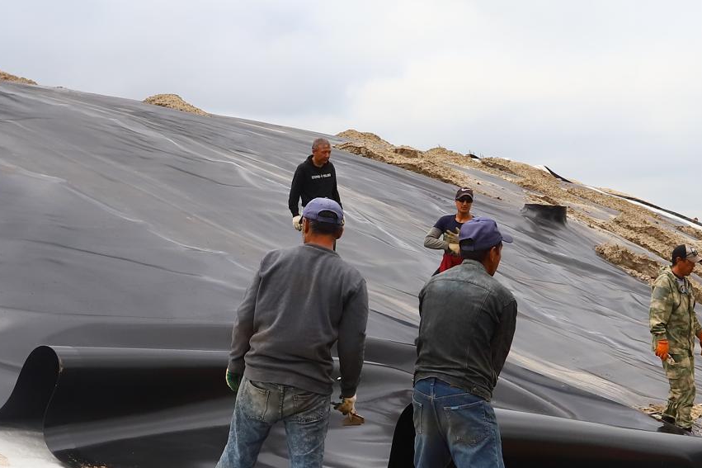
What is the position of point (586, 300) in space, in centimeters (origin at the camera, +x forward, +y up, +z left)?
(1267, -78, -277)

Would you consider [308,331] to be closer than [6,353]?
Yes

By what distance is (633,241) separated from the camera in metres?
18.6

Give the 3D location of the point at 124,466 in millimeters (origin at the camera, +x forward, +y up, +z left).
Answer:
(5140, -1089, 1052)

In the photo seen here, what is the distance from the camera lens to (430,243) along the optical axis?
8.00 m

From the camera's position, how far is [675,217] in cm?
2491

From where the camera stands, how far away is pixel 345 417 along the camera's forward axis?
4.80m

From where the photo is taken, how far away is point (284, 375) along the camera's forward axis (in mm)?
4441

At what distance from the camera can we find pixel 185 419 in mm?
5507

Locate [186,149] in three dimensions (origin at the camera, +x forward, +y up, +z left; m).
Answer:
(12.92, 0.98, 1.92)

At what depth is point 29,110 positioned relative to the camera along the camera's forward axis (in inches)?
488

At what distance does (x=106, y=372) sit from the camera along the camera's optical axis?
5.42m

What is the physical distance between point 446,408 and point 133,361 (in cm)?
195

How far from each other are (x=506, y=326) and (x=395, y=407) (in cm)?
201

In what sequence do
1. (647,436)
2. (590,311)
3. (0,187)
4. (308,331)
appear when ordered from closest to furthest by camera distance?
(308,331)
(647,436)
(0,187)
(590,311)

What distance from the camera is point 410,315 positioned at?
8660 millimetres

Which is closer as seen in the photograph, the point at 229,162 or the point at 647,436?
the point at 647,436

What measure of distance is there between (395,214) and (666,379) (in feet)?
15.5

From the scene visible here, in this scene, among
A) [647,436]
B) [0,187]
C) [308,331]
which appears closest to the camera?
[308,331]

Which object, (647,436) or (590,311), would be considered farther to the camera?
(590,311)

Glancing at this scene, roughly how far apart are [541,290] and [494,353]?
8.11m

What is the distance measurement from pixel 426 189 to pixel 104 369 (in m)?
11.6

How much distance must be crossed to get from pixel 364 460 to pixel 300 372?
4.08 ft
